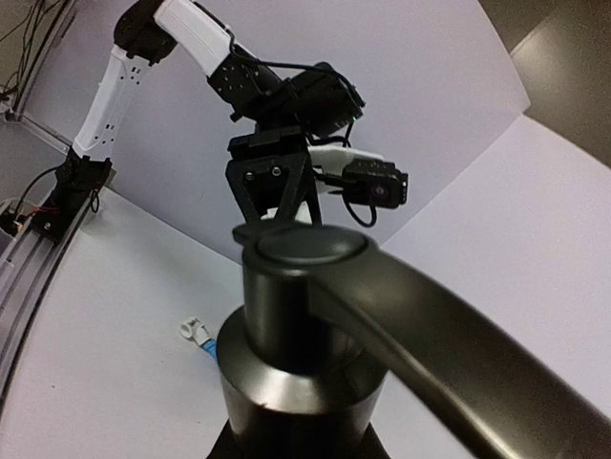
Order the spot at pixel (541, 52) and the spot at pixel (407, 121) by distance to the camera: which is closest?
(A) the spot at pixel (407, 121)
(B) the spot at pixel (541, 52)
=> (A)
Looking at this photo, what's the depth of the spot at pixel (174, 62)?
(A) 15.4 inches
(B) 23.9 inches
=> (B)
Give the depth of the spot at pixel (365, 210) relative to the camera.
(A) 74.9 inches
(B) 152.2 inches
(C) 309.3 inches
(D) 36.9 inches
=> (D)
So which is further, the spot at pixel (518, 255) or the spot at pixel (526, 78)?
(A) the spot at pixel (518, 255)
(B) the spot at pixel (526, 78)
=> (B)
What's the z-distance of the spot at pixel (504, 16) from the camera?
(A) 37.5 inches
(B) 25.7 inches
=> (A)
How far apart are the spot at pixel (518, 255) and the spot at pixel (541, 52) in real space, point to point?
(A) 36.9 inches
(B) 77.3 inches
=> (A)
